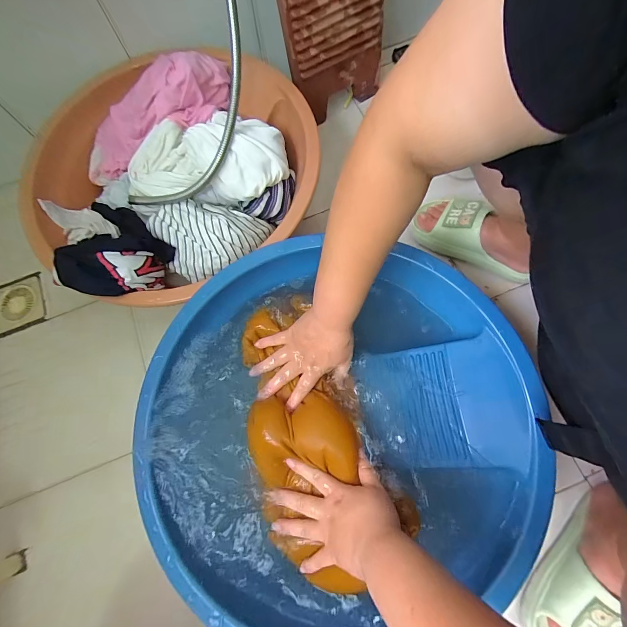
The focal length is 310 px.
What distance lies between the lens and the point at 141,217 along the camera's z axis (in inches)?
21.66

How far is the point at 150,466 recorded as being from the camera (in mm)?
381

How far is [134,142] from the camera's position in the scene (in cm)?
56.6

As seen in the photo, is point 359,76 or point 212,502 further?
point 359,76

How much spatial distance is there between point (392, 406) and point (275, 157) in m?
0.411

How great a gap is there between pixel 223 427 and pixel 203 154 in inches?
16.19

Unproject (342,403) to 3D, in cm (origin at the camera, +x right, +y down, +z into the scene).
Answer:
(3.7, 11.6, 40.5)

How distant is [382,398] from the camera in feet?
1.325

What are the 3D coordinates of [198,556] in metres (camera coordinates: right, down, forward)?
(-0.133, 0.280, 0.362)

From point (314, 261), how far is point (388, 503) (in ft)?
1.054

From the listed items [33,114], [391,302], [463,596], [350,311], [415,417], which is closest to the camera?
[463,596]

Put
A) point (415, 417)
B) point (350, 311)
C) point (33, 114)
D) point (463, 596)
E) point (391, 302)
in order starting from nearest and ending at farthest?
point (463, 596), point (350, 311), point (415, 417), point (391, 302), point (33, 114)

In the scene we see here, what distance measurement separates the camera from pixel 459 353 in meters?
0.417

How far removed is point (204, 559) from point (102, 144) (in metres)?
0.695

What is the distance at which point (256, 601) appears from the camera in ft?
1.175

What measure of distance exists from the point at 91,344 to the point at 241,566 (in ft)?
1.613

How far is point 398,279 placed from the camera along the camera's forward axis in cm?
46.0

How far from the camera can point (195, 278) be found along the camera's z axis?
51.0cm

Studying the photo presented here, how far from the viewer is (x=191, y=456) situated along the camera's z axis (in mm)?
388

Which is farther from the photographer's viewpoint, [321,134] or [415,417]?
[321,134]

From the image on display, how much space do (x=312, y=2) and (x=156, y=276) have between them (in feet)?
1.707

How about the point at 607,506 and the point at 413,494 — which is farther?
the point at 607,506

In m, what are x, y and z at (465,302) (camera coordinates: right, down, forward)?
(0.205, -0.015, 0.424)
